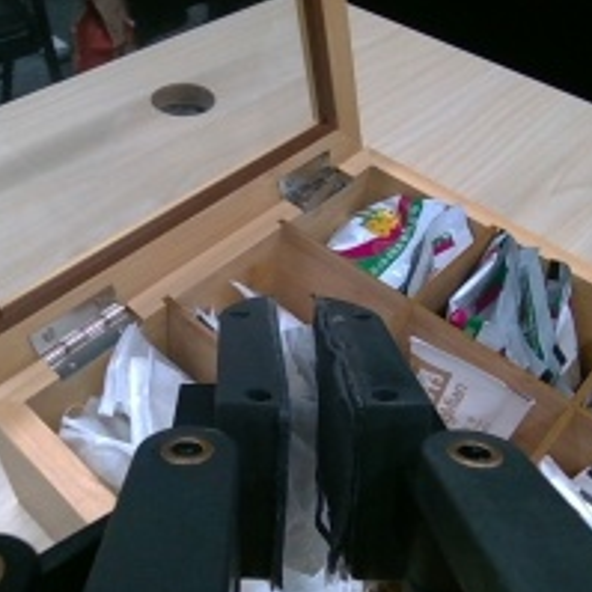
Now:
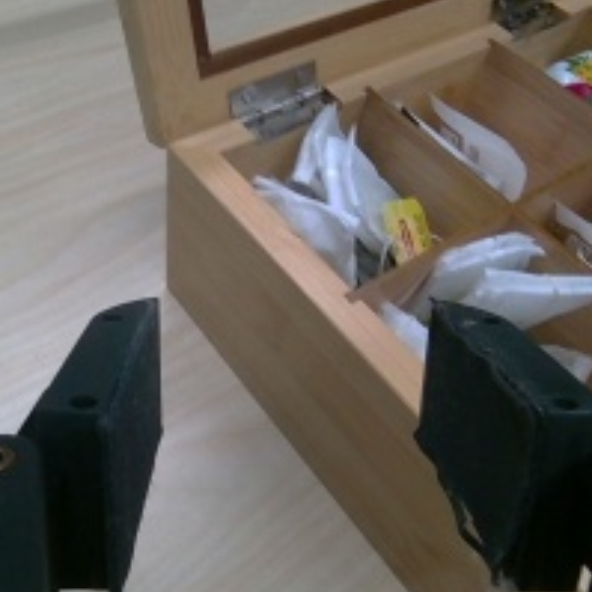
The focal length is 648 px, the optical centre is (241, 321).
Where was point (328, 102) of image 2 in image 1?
[130, 321]
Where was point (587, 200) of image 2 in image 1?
hidden
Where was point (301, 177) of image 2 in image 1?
[106, 409]
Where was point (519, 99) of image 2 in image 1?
[315, 270]
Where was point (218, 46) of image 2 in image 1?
[7, 300]
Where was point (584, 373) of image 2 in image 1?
hidden
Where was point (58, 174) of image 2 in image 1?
out of view
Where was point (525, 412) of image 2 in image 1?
on the gripper
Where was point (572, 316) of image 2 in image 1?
hidden
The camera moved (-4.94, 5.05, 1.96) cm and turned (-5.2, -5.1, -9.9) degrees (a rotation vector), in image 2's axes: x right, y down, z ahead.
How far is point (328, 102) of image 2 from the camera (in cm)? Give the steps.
In image 1: (130, 321)
Lens distortion: small
Without the rotation = (130, 321) rotated by (5.2, 5.1, 9.9) degrees = (195, 249)
Disparity in y = 249 − 102 = 147 px
Pixels from centre = 249 − 321 = -72 px
Depth = (focal length × move down − pixels from centre × move ahead) / disparity = (648 × 5.05 − (-72) × 1.96) / 147 = (3272.4 − (-141.12)) / 147 = 3413.52 / 147 = 23.2 cm
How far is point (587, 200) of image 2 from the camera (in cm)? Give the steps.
In image 1: hidden, so can't triangulate
Depth ≈ 23.5 cm
